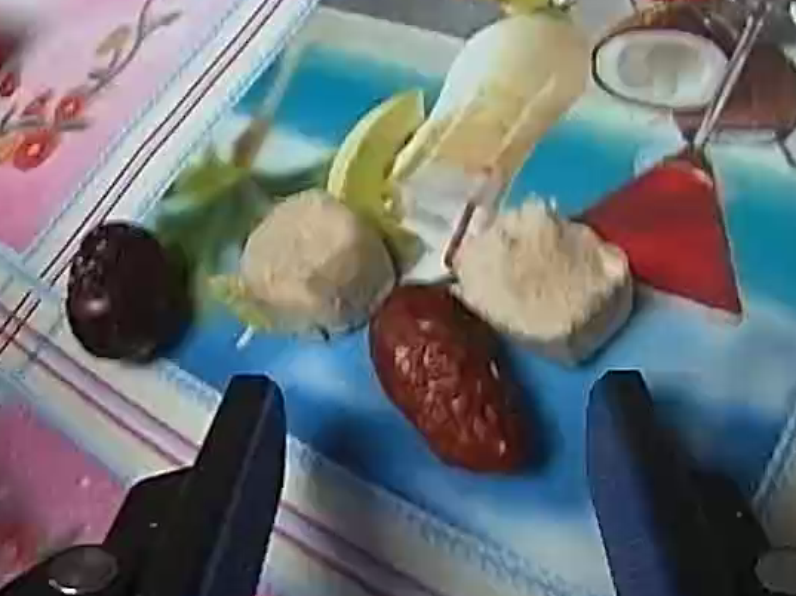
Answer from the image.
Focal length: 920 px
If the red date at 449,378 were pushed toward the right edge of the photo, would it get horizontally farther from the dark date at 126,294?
yes
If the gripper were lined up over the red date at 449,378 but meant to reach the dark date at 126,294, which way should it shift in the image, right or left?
left
